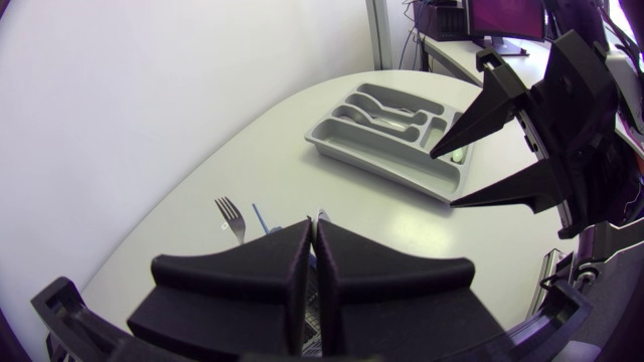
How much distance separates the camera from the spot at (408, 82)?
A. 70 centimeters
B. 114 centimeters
A

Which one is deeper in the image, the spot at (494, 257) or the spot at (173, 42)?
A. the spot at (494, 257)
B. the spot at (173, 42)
B

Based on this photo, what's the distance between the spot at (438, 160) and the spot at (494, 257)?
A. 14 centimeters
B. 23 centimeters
B

